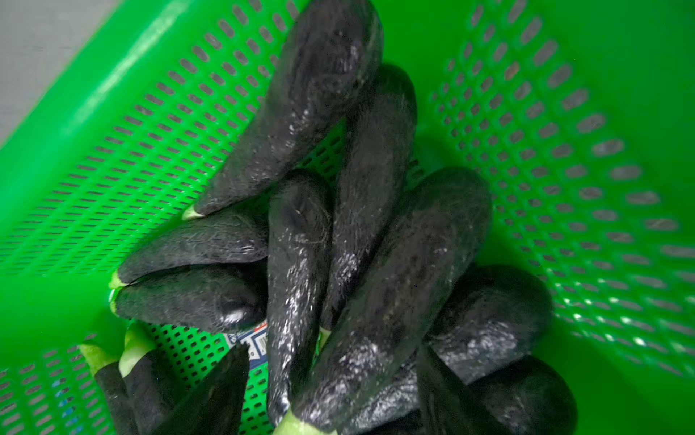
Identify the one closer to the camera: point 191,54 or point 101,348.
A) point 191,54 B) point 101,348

A) point 191,54

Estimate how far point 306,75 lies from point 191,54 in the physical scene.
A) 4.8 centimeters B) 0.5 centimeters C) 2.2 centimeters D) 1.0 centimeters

A) 4.8 centimeters

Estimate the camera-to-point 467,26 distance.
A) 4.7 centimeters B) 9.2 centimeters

B) 9.2 centimeters

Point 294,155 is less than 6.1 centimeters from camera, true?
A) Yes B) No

B) No

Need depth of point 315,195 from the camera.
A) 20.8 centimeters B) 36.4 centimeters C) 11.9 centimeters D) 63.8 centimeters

C) 11.9 centimeters

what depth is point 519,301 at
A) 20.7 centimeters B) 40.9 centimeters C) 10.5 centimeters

C) 10.5 centimeters

